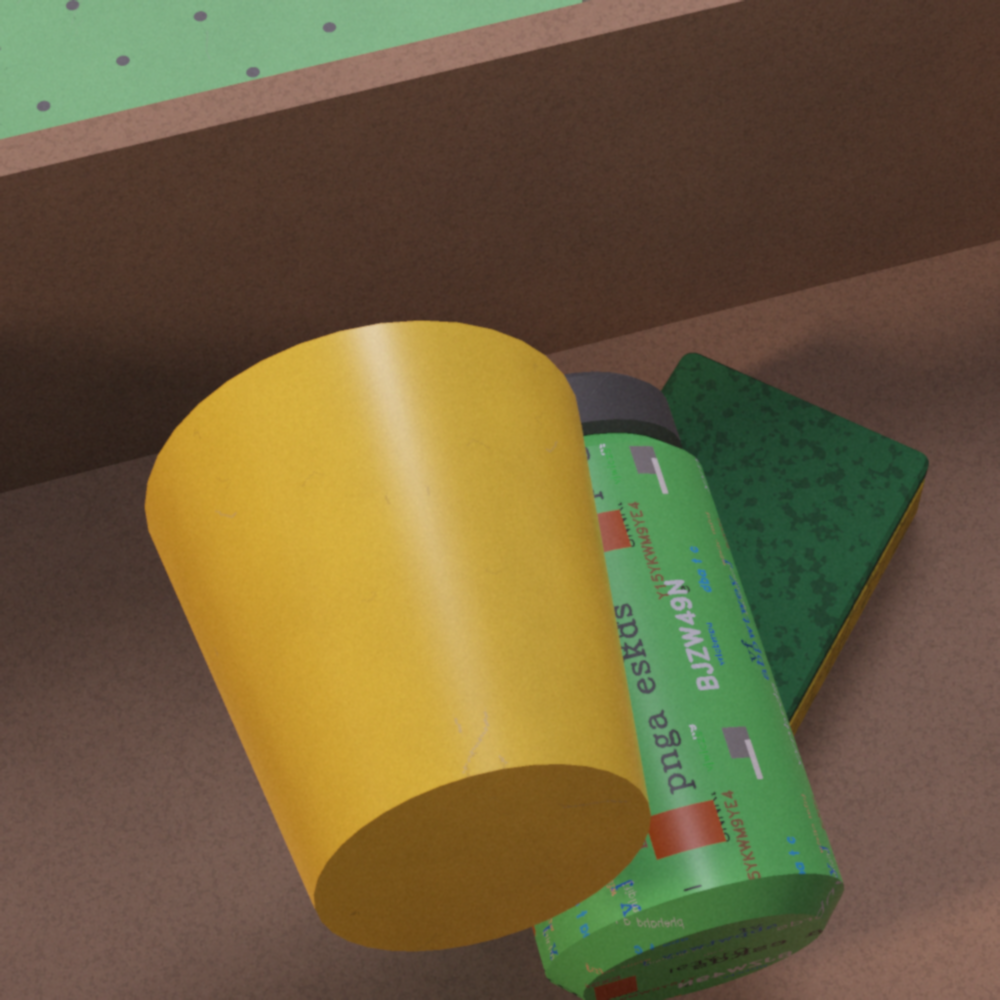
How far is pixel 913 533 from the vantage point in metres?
0.597

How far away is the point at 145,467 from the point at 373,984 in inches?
5.78

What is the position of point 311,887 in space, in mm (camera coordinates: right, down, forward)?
(-32, 66, 419)

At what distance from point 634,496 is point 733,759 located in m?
0.060

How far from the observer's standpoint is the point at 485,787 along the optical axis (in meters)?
0.406

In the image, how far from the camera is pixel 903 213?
24.34 inches

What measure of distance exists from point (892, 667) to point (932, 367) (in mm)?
86

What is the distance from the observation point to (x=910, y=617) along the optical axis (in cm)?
58.6

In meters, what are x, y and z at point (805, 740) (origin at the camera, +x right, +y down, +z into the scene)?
(0.071, 0.056, 0.570)

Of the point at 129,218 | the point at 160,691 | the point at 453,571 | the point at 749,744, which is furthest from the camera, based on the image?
the point at 160,691

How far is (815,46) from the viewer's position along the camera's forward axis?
0.552 meters

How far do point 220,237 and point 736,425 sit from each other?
0.429ft

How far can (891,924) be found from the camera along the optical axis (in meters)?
0.547

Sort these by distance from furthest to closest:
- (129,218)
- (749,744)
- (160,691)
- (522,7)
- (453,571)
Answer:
(522,7) → (160,691) → (129,218) → (749,744) → (453,571)

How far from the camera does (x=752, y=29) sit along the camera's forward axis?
540mm

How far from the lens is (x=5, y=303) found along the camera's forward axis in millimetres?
546

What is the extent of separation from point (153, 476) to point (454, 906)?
0.097 metres

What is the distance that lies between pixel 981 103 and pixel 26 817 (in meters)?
0.280

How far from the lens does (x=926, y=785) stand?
564 millimetres

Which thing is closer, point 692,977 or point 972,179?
point 692,977

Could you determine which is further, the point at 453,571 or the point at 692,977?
the point at 692,977

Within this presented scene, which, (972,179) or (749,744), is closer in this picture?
(749,744)

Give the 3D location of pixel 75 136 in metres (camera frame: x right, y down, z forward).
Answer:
(-0.089, -0.076, 0.516)
